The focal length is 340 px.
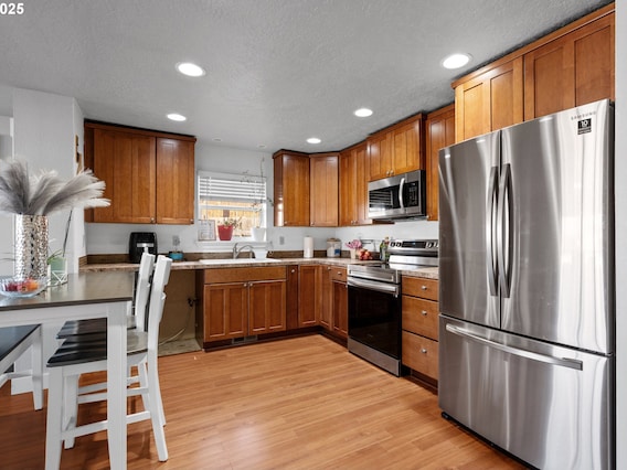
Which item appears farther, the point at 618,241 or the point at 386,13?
the point at 386,13

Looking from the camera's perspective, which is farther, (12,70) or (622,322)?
(12,70)

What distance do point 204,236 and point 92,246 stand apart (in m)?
1.17

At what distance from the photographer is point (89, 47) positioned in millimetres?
2160

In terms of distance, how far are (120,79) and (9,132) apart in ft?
5.76

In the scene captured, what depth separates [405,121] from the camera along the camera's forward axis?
3277mm

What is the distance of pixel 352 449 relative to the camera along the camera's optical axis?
6.19ft

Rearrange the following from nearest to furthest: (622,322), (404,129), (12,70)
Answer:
(622,322)
(12,70)
(404,129)

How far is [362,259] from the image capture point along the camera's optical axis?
402cm

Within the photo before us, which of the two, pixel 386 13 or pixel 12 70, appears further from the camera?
pixel 12 70

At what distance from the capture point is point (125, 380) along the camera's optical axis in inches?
58.4

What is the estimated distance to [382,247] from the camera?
391 cm

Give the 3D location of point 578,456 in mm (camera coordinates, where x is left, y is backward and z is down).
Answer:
(-1197, -1477, 997)

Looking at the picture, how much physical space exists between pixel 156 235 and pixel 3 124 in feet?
5.61

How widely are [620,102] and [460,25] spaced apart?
900 millimetres

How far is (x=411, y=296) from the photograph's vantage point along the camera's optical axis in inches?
107

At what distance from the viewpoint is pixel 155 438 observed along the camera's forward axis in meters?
1.91

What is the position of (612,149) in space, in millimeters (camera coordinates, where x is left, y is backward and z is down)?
(-1297, -1417, -371)

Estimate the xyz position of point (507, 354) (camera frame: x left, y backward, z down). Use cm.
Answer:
(-104, -177, 64)

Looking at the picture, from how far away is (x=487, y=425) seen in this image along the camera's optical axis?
187cm

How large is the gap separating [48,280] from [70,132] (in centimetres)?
171

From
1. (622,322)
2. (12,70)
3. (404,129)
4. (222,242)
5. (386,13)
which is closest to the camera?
(622,322)

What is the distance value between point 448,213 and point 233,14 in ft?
5.55
